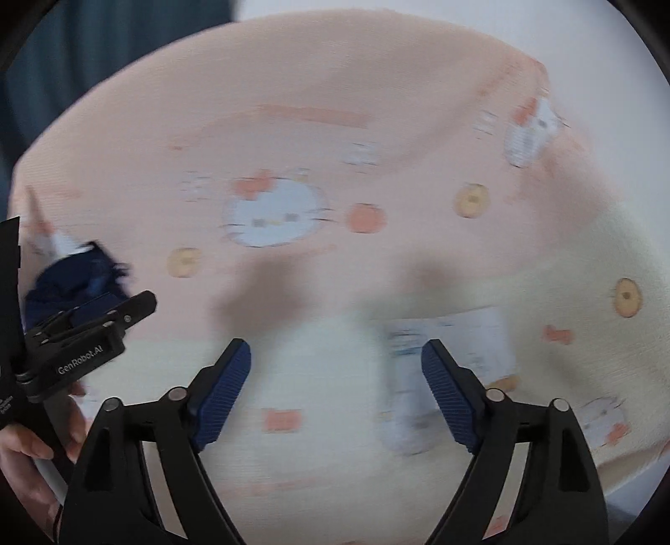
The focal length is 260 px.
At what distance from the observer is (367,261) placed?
1.447ft

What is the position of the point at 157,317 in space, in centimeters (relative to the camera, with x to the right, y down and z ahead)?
(-31.8, 7.4, 37.6)

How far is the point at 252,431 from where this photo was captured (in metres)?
0.276

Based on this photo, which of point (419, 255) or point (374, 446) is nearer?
point (374, 446)

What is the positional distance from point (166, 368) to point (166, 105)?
1.371 feet

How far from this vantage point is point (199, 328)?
0.369 metres

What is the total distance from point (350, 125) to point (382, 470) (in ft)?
1.617

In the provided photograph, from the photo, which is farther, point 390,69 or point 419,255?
point 419,255

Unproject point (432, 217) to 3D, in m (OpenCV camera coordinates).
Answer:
(0.187, -0.113, 0.462)

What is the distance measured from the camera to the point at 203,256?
1.443 feet

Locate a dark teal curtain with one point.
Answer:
[84,45]

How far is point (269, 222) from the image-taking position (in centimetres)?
44.6

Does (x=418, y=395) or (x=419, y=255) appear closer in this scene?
(x=418, y=395)

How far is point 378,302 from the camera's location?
1.283 ft

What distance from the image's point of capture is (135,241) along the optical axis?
41.4 cm

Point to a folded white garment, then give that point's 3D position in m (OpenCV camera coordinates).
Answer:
(476, 340), at (0.215, 0.097, 0.342)

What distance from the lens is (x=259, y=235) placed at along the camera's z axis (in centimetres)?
45.3

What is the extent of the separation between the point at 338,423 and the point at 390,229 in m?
0.347

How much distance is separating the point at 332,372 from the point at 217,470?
0.704 ft
